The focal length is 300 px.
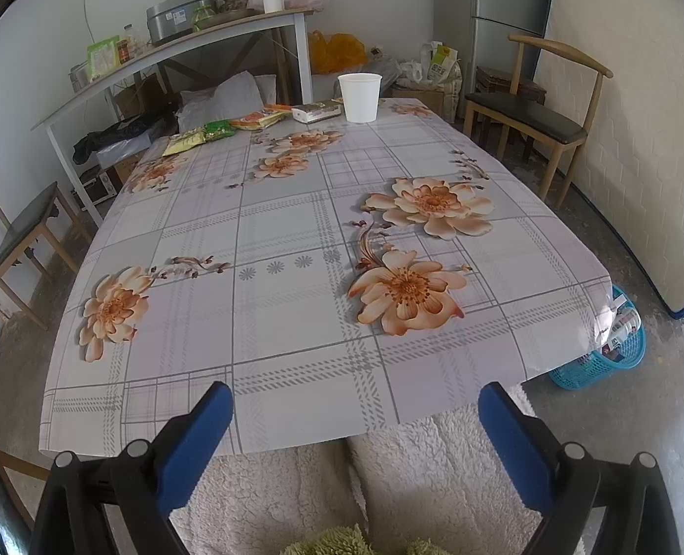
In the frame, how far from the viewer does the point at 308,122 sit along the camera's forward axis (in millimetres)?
480

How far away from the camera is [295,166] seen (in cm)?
36.8

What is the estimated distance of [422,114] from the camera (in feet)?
1.64

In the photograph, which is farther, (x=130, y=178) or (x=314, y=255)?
(x=130, y=178)

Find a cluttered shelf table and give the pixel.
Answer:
(180, 41)

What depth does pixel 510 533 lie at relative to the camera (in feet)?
0.37

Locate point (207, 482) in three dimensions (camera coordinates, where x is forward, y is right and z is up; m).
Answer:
(0.169, -0.102, -0.148)

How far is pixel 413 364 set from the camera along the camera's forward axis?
18.3 cm

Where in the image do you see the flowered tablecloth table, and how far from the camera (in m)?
(303, 248), 0.259 m

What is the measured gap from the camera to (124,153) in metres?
1.01

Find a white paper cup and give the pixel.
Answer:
[359,96]

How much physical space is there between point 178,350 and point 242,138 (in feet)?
1.33

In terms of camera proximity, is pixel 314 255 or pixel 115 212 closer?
pixel 314 255

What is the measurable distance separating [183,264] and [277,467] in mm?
198

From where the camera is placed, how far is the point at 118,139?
0.95 m

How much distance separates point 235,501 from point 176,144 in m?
0.56

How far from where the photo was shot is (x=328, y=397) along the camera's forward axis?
172 millimetres

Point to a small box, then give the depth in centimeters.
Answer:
[316, 111], 46.9 centimeters

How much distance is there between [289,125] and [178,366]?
17.61 inches

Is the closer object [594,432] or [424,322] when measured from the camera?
[424,322]

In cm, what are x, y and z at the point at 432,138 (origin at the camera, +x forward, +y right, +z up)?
(41.5, 13.6, 21.7)
